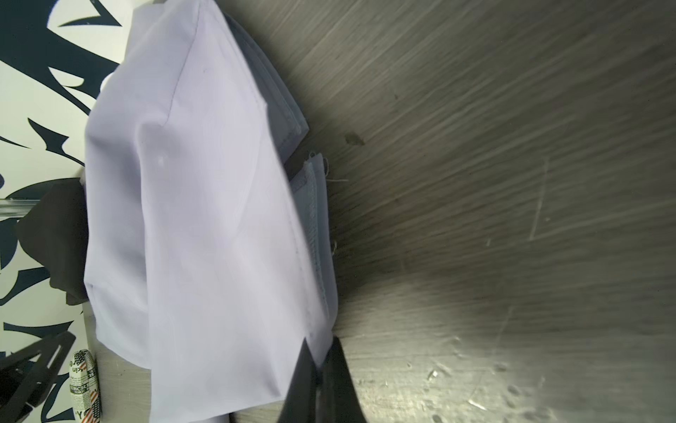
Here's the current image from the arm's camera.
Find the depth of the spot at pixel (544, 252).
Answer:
85 mm.
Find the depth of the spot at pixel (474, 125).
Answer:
95 mm.
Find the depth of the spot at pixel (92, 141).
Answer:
202 mm.
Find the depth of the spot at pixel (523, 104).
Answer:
86 mm.
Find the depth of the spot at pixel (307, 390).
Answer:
66 mm.
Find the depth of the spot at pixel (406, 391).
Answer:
116 mm.
